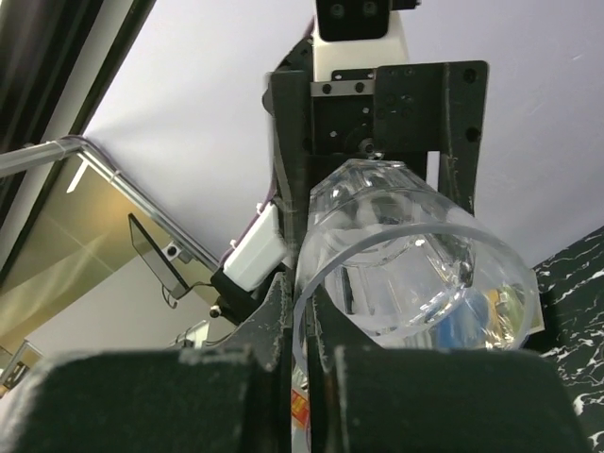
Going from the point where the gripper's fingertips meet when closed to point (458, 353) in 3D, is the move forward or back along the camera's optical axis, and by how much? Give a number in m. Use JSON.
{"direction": "back", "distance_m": 0.116}

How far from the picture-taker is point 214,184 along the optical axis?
831 millimetres

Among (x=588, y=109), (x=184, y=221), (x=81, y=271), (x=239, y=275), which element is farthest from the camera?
(x=81, y=271)

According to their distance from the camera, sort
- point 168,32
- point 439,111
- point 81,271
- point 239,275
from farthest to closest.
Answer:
point 81,271
point 168,32
point 239,275
point 439,111

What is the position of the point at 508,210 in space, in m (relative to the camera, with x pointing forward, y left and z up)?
(0.735, -0.405, 0.039)

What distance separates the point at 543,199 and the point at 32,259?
2.955m

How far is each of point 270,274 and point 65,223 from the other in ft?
7.521

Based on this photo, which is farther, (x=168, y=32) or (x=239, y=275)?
(x=168, y=32)

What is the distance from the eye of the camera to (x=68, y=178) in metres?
2.138

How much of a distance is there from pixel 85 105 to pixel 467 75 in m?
2.172

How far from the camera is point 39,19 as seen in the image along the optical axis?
63.80 inches

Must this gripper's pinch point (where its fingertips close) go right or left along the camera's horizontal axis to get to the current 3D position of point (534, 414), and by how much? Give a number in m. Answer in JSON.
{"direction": "right", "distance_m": 0.020}

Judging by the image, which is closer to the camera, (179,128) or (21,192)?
(179,128)

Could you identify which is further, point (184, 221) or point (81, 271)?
point (81, 271)

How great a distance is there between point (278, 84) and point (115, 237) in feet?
7.667

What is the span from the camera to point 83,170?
208.2cm

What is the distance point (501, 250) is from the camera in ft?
0.416

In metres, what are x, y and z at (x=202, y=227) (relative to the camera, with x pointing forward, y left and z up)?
(0.890, 0.249, 0.006)

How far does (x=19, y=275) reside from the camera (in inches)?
102.56

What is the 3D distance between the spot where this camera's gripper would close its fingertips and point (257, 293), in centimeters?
42.3

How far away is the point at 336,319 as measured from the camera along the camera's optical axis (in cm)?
9.5

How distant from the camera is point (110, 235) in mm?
2243

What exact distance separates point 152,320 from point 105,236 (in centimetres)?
65.7

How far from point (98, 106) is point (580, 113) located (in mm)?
964

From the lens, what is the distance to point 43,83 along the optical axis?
1.786 metres

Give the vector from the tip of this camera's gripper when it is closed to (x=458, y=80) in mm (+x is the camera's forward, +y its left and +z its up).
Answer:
(48, -84, 100)

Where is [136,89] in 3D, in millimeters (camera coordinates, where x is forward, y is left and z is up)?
(780, 361, 301)
